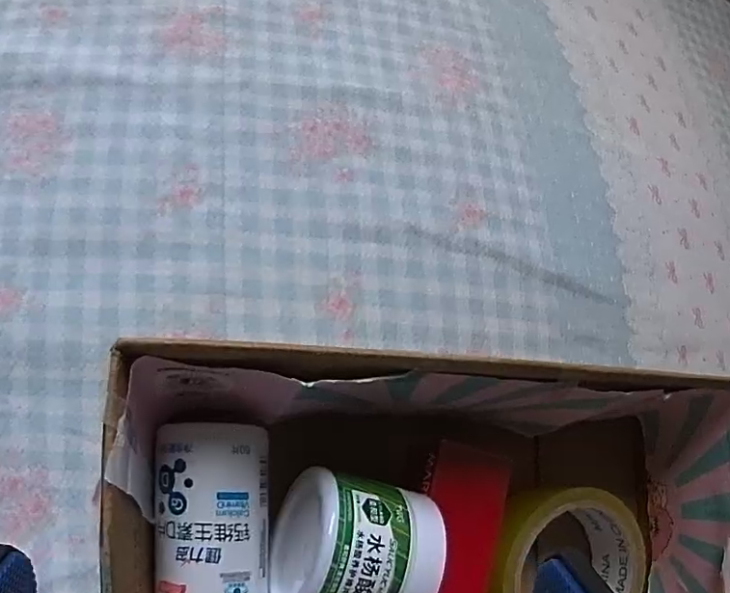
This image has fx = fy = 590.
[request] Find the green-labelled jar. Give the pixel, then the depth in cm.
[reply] <365, 558>, 21 cm
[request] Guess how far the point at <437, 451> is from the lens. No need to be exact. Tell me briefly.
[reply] I'd say 27 cm.
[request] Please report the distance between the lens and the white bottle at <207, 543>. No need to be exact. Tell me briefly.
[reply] Close to 21 cm.
